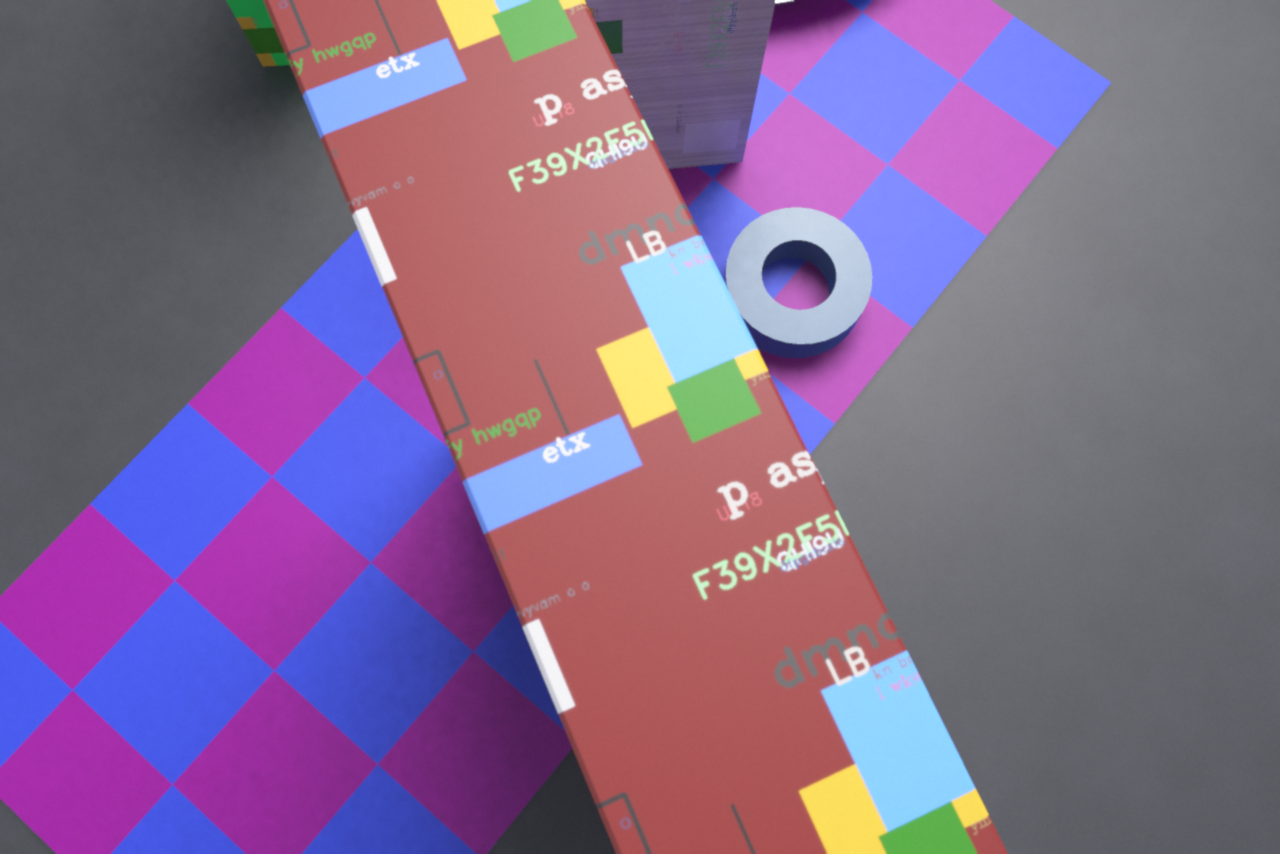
Camera-to-pixel (746, 77) range? Round it.
44 cm.

Work out how far pixel (1170, 394) is from the camera's viewpoint. Round it.
48 cm.

Estimate the real-world distance between pixel (1170, 394) and pixel (70, 244). Round it.
49 cm.

What's the camera's distance to pixel (1232, 385)? Round it.
49 cm.

Which has the larger depth value, pixel (361, 153) or pixel (734, 102)?
Pixel (734, 102).

Let me know the depth of pixel (677, 146). Round it.
49 cm.

